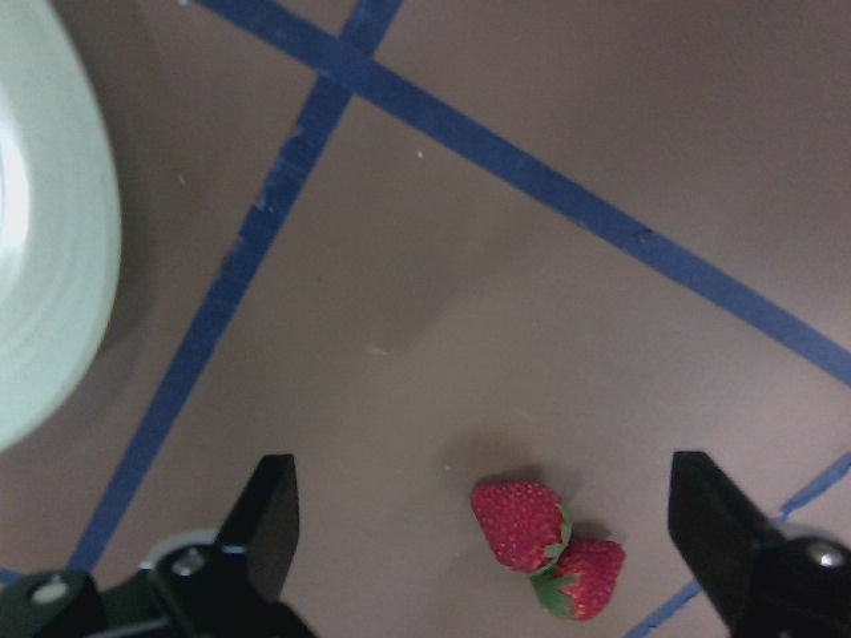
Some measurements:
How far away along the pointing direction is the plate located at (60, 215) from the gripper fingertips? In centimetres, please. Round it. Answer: 1
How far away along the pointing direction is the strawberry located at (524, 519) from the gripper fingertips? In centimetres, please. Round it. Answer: 5
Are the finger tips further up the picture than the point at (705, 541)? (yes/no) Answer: Yes.
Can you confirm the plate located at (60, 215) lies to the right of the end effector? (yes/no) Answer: No.
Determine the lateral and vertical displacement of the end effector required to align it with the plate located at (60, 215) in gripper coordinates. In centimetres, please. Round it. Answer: 11 to the left and 6 up
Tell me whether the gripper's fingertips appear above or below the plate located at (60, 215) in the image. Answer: Below.
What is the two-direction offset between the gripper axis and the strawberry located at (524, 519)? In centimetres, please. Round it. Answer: 2 to the right and 4 down
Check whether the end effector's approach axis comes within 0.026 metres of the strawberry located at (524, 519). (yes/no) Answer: No.
